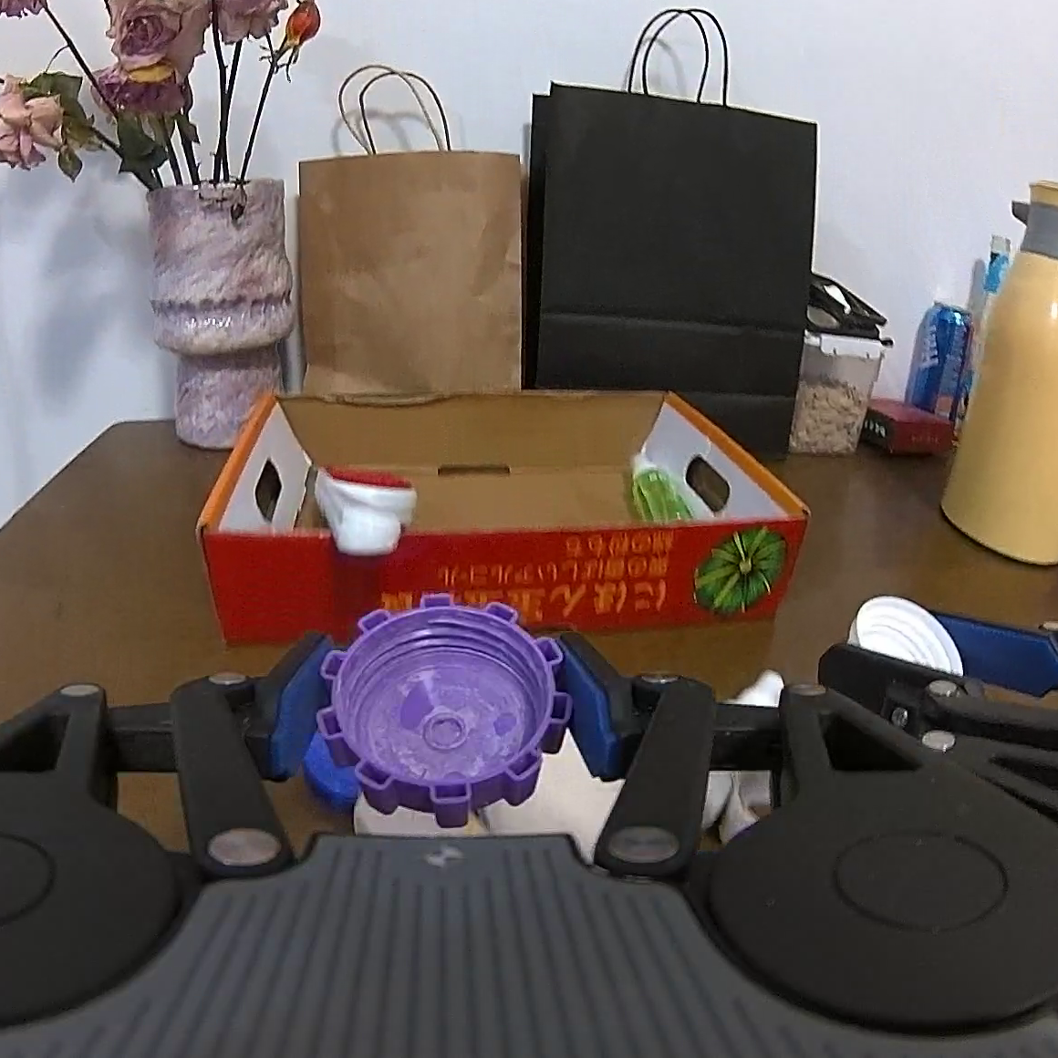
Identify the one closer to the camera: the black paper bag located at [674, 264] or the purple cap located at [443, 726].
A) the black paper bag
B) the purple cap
B)
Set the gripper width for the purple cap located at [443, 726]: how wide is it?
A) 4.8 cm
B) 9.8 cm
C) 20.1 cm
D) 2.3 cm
A)
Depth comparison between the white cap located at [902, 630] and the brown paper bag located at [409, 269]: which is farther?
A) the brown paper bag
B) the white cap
A)
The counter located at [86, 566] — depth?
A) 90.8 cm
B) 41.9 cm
B)
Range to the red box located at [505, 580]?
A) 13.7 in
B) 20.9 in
A)
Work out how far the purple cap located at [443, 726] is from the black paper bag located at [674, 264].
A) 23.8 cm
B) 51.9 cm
B)
